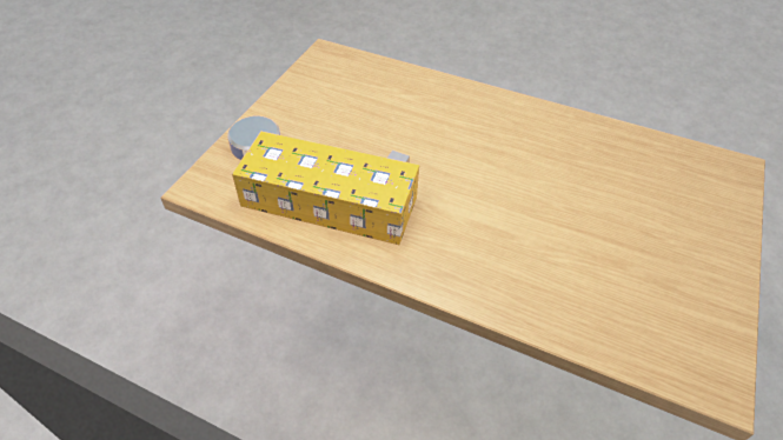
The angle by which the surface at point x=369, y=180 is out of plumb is 90 degrees.
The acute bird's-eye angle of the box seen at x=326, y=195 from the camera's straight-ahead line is 75 degrees.
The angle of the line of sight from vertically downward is 41 degrees.
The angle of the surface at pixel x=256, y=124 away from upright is 90 degrees.
